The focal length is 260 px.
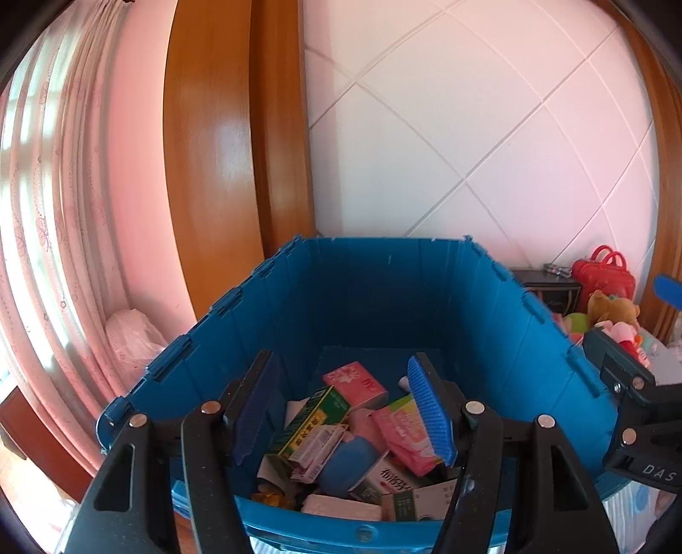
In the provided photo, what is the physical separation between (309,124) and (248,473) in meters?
0.77

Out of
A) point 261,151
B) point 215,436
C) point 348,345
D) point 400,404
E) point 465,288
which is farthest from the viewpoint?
point 348,345

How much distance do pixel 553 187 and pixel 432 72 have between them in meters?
0.49

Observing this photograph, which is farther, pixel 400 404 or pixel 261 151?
pixel 261 151

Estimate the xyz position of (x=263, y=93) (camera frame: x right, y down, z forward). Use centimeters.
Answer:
(-18.8, -47.4, 48.8)

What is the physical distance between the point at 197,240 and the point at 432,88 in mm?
761

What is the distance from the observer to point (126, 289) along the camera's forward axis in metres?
0.92

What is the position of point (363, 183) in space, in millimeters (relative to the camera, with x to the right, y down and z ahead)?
(61, -279, 658)

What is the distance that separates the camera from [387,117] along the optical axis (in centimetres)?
57.3

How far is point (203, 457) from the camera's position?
5.2 cm

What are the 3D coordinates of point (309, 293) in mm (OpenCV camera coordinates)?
(-70, 11, 585)

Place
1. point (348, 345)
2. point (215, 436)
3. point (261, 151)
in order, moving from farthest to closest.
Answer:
point (348, 345) > point (261, 151) > point (215, 436)

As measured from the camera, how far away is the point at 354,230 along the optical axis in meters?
0.71

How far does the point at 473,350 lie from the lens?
39.8 centimetres

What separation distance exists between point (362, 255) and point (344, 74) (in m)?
0.51

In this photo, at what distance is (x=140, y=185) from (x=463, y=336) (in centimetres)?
114.2

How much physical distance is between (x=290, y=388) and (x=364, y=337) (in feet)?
0.83

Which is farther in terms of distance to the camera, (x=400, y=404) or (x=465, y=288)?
(x=465, y=288)

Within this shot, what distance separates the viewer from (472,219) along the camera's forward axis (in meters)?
0.65

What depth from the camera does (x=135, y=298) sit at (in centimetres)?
94.8

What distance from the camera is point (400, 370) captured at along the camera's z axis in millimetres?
572

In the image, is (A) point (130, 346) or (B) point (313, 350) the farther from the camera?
(A) point (130, 346)

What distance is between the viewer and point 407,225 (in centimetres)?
68.8
